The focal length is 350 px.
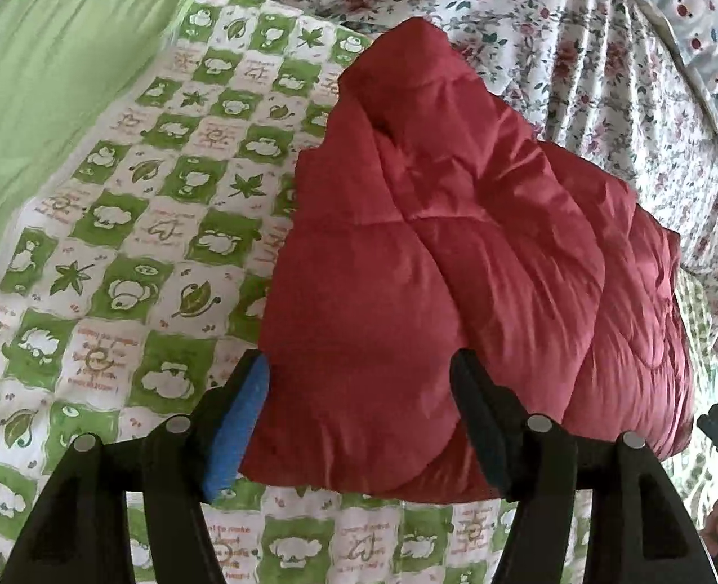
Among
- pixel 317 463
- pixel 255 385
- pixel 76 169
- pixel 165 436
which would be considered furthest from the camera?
pixel 76 169

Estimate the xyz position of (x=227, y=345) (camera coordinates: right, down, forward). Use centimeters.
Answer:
(-7.3, 3.1, 18.2)

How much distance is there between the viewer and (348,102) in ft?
0.63

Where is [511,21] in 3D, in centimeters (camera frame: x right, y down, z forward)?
(16.3, -28.1, 25.7)

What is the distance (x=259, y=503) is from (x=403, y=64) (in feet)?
0.86

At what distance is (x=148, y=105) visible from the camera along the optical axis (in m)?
0.23

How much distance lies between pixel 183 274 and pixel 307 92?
0.715ft

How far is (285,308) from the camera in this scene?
0.14m

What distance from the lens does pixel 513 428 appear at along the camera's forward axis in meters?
0.07

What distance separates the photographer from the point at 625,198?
0.25m

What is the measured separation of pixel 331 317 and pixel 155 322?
0.11 metres

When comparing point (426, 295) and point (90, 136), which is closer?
point (426, 295)

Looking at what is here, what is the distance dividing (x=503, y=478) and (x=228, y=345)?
0.517ft

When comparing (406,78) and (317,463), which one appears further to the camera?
(406,78)

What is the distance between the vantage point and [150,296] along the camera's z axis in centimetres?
17.1

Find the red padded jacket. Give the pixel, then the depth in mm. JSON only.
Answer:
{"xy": [465, 256], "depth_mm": 157}

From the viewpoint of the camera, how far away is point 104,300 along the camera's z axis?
15.6 centimetres

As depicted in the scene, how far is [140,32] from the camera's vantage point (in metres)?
0.22
